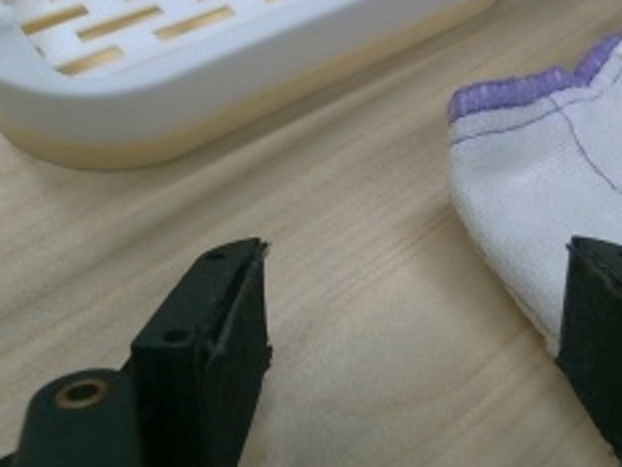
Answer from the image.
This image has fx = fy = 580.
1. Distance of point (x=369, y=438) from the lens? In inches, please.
4.4 inches
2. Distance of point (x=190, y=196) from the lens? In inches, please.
5.5 inches
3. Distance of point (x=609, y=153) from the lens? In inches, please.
5.3 inches
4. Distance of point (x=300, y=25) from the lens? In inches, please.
5.5 inches
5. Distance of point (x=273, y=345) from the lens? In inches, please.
4.8 inches
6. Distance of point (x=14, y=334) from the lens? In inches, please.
4.7 inches
